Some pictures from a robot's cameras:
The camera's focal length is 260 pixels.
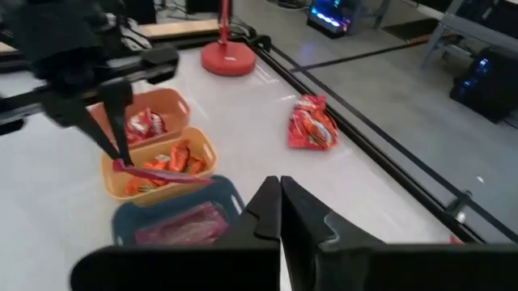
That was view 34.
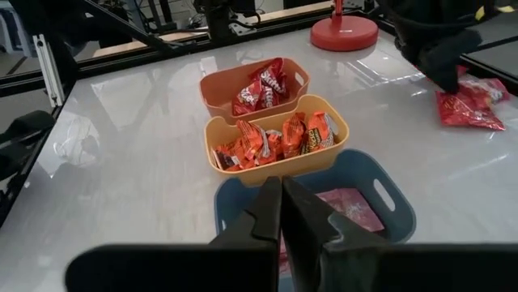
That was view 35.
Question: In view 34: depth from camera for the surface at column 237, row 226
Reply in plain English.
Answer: The z-distance from the camera to the surface at column 237, row 226 is 2.6 inches.

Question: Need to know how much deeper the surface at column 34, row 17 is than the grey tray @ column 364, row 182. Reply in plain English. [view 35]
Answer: Compared with the grey tray @ column 364, row 182, the surface at column 34, row 17 is farther from the lens by 9.8 inches.

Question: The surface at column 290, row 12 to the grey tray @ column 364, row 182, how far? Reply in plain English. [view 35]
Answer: As the crow flies, the surface at column 290, row 12 to the grey tray @ column 364, row 182 is 24.6 inches.

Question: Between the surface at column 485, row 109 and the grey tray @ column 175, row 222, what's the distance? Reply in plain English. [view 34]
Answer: As the crow flies, the surface at column 485, row 109 to the grey tray @ column 175, row 222 is 113.4 inches.

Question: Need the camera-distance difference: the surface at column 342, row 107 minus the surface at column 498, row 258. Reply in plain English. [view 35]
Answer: The additional distance from the camera to the surface at column 342, row 107, beyond the surface at column 498, row 258, is 15.0 inches.

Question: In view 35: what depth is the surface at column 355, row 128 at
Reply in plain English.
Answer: The distance between the lens and the surface at column 355, row 128 is 14.8 inches.

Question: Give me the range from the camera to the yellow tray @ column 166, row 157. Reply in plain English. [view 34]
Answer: Seen from the camera, the yellow tray @ column 166, row 157 lies at a depth of 16.7 inches.

